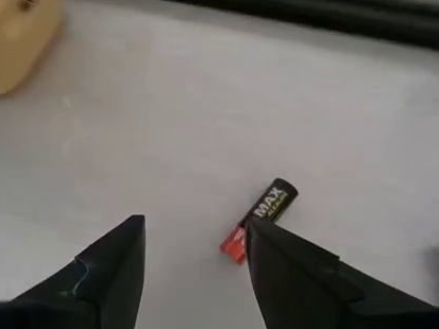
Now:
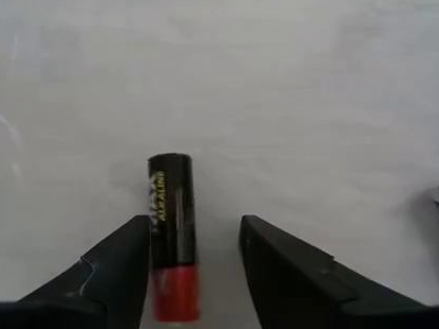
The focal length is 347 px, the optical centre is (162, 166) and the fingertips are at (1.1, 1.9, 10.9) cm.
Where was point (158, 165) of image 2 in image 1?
[281, 185]
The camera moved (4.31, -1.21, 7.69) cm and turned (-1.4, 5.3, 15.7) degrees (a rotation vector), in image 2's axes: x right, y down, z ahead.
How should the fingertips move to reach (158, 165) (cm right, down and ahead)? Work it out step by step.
Match in image 1: (281, 185)
Lens distortion: small
Without the rotation = (281, 185) rotated by (1.4, -5.3, -15.7) degrees = (246, 148)
Shift in x = 246 - 158 = 88 px
Pixels from centre = 246 - 162 = 84 px
Depth = (focal length * move right - pixels from centre * move ahead) / shift = (347 * 4.31 - 84 * 7.69) / 88 = (1495.57 - 645.96) / 88 = 849.61 / 88 = 9.7 cm
Right of the camera = (x - centre x) * depth / focal length = (158 - 162) * 9.7 / 347 = -0.1 cm
Down from the camera = (y - centre y) * depth / focal length = (165 - 166) * 9.7 / 347 = 0.0 cm
From the fingertips = (right, down, depth) - fingertips = (-0.1, 0.0, 9.7) - (1.1, 1.9, 10.9) = (-1.2, -1.9, -1.2) cm
Would closing now pinch that exact spot? no
